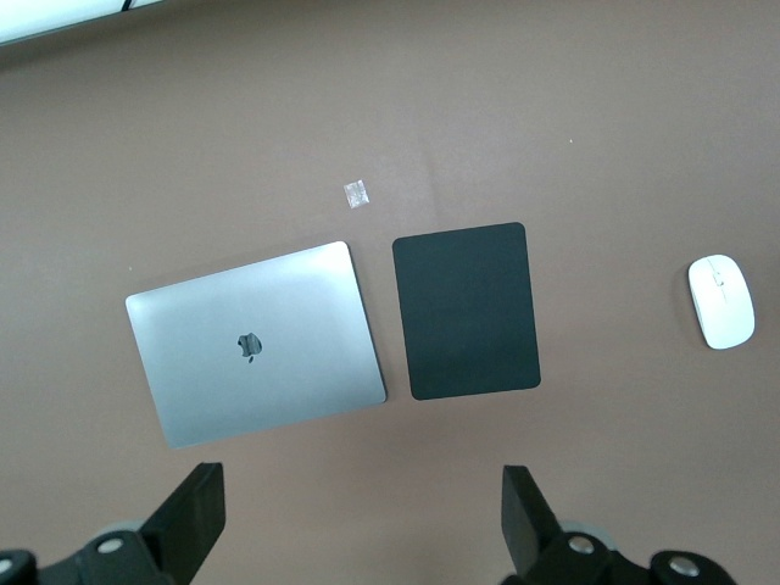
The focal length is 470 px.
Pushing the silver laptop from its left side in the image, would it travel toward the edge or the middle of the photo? the middle
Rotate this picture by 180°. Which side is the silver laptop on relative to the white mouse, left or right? right
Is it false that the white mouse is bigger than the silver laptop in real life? yes
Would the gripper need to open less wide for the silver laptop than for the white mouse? no
